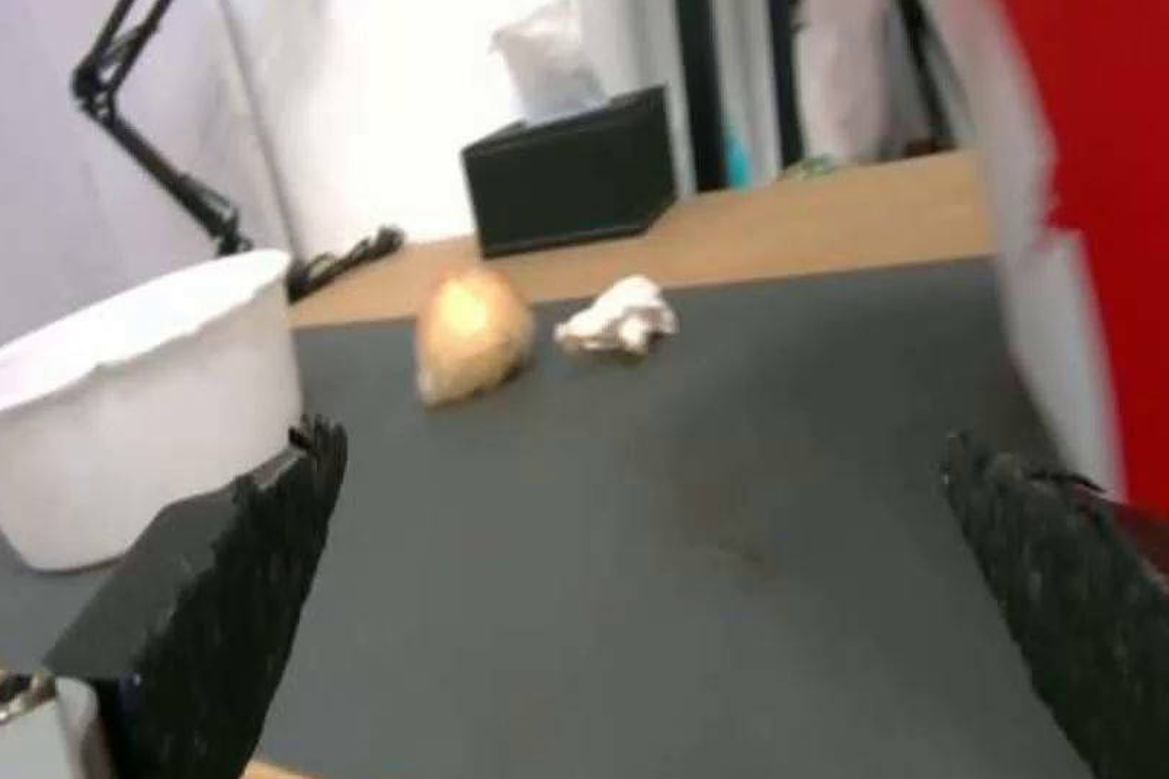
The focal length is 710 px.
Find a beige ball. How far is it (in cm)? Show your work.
Pixel: (474, 334)
Endpoints: (416, 346), (530, 318)
Apparent size = sqrt((530 - 416)^2 + (346 - 318)^2) = 117 px
True size ≈ 7.9 cm
Distance from the camera = focal length * true size / apparent size = 710 * 7.9 / 117 = 47.9 cm
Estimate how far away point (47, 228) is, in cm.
108.8
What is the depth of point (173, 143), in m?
1.043
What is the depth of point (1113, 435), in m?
0.168
